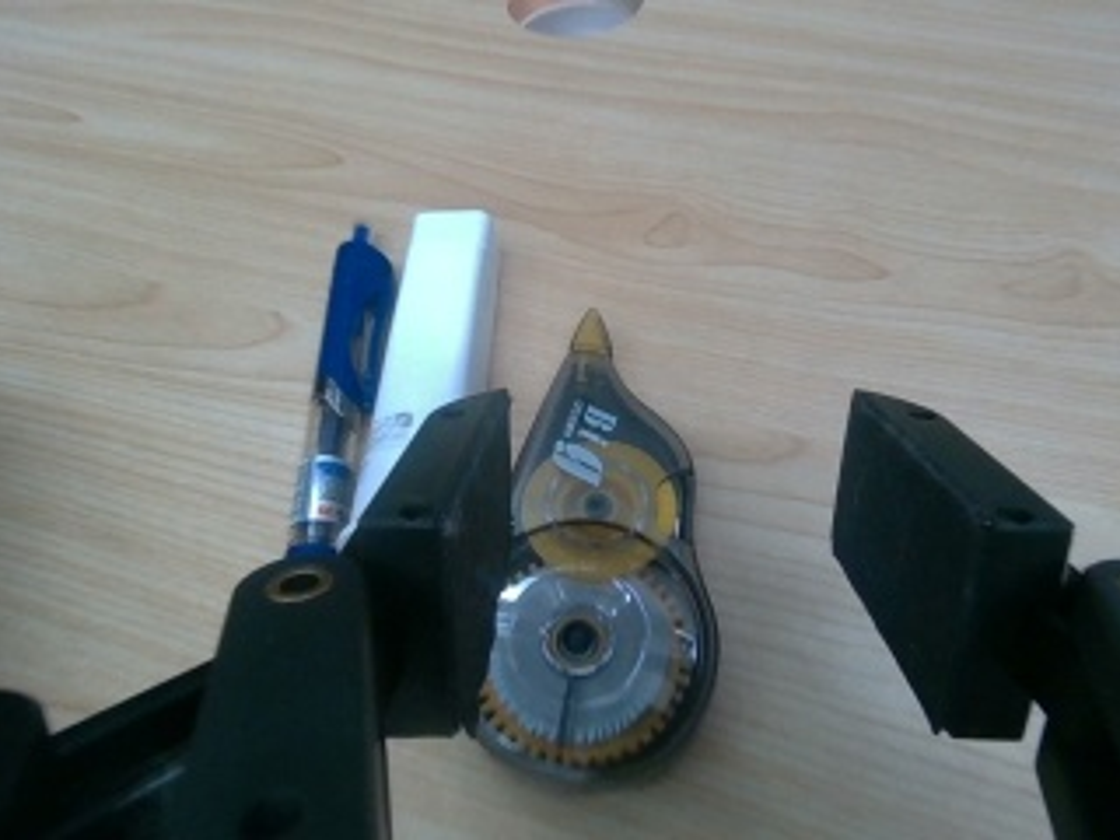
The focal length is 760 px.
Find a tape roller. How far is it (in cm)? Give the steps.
Location: (600, 684)
Endpoints: (583, 783), (640, 402)
Apparent span = √((640 - 583)² + (783 - 402)²) = 385 px
Actual span ≈ 7.4 cm
Distance from the camera = focal length × actual span / apparent span = 760 × 7.4 / 385 = 14.6 cm
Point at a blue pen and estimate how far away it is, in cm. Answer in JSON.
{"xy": [362, 288], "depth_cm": 19.0}
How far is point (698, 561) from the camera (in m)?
0.158
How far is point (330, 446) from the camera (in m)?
0.166
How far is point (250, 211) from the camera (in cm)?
22.2
